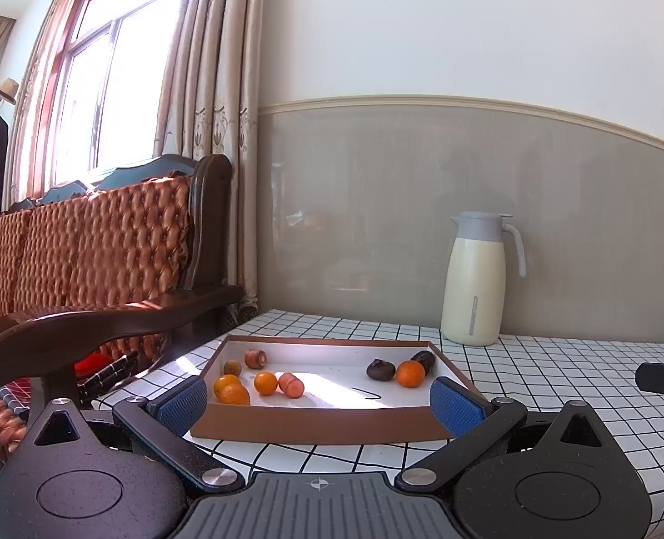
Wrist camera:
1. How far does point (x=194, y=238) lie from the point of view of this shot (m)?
Close to 0.750 metres.
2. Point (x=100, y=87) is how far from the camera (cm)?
Estimated at 117.0 centimetres.
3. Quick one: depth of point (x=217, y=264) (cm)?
I'd say 81.8 centimetres.
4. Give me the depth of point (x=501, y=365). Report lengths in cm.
Looks like 54.0 centimetres.
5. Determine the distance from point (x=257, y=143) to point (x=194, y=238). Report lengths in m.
I get 0.326 metres.
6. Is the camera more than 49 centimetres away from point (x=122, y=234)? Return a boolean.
True
